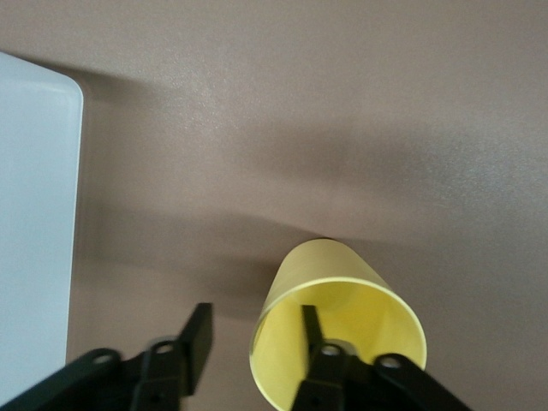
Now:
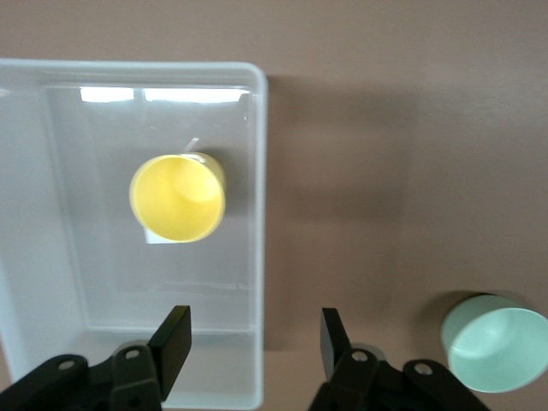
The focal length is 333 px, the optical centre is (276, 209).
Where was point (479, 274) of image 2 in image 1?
out of view
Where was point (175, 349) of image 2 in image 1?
on the gripper
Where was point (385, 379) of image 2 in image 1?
on the gripper
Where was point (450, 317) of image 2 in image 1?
out of view
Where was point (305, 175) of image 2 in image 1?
[149, 241]
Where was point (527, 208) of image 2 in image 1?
[496, 360]
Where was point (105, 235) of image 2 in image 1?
out of view
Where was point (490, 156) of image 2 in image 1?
[448, 269]
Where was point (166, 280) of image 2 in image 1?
out of view
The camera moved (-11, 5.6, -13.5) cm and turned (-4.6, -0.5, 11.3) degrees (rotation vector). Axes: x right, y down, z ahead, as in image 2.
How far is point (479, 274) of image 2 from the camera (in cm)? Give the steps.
In image 1: out of view, so can't triangulate
Estimated depth ~ 39.8 cm
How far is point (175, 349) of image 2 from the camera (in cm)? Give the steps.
In image 1: it moves with the camera, so can't triangulate
Estimated depth ~ 13.4 cm
